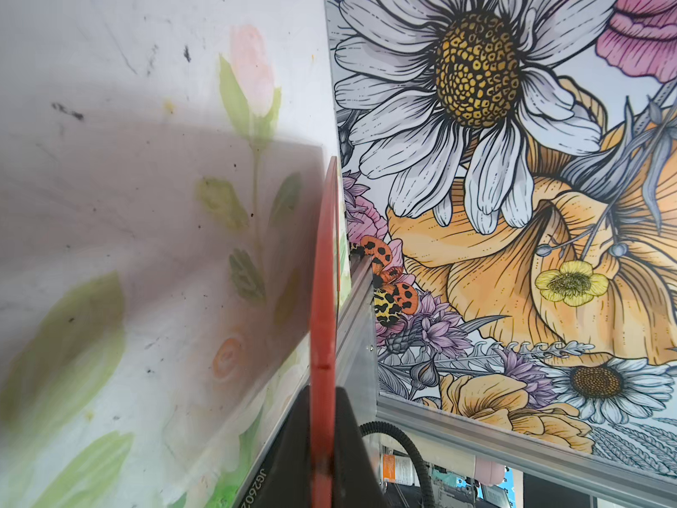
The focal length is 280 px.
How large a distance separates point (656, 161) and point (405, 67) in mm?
257

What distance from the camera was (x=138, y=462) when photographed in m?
0.12

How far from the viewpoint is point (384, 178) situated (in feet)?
1.26

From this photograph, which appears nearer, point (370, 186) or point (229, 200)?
point (229, 200)

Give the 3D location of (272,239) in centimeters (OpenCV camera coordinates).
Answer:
(-4.6, -0.9, 19.5)

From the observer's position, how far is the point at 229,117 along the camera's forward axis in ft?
0.50

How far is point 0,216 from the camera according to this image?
7.6 cm

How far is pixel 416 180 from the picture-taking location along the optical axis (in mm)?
370

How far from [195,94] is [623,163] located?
38.6 cm

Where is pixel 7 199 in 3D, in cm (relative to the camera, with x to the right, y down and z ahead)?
(-9.6, -1.5, 7.7)

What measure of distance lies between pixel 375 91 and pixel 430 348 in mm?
371

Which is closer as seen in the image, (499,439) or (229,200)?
(229,200)

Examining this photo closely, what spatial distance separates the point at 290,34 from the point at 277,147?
0.08m

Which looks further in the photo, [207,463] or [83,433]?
[207,463]

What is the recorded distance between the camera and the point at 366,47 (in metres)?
0.33

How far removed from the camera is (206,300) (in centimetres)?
14.6

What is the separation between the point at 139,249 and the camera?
112 millimetres

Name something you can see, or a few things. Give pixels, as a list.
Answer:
- thin red strip (322, 307)
